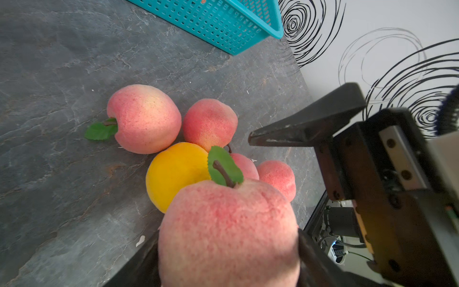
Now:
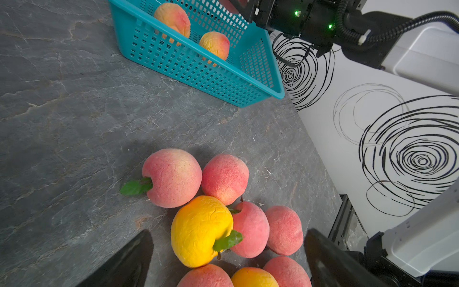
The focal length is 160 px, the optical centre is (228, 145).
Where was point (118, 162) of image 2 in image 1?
[80, 103]
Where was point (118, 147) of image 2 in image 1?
[78, 86]
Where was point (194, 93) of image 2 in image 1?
[175, 32]
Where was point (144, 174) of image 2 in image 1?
[109, 114]
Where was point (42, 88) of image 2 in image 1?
out of view
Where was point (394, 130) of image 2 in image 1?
[405, 83]
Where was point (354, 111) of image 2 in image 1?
[363, 63]
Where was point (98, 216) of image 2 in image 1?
[59, 160]
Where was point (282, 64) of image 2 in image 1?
[285, 10]
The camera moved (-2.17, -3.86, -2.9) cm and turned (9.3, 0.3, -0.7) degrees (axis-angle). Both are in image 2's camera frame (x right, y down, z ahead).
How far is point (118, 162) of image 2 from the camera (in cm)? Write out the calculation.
Same point in image 1: (80, 103)
Lens distortion: small
With the camera's turn undone = (80, 103) rotated by (-9.3, -0.3, 0.7) degrees = (83, 128)
Parallax in x = 83 - 118 = -35 px
Pixels from centre = 83 - 228 = -145 px
Depth = (focal length * move right - pixels from centre * move ahead) / parallax = (160 * (-2.17) - (-145) * (-2.9)) / (-35) = (-347.2 - 420.5) / (-35) = -767.7 / (-35) = 21.9 cm
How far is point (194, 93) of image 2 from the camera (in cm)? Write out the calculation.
Same point in image 1: (175, 32)
Lens distortion: small, but non-square pixels can throw off triangulation
Estimated depth ~ 34.6 cm
